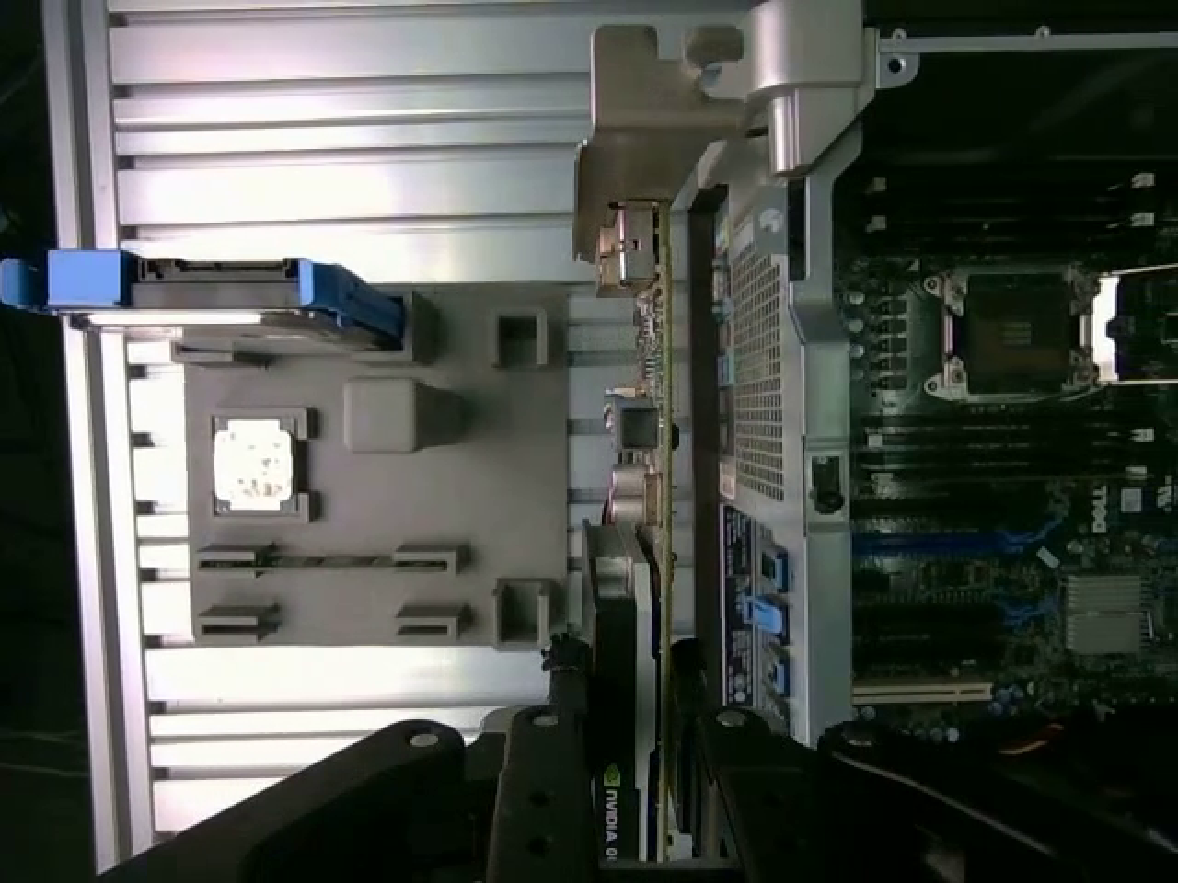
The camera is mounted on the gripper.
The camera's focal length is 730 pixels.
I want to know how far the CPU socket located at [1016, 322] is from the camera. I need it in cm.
About 40 cm

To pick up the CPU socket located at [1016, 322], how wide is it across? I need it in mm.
About 82 mm

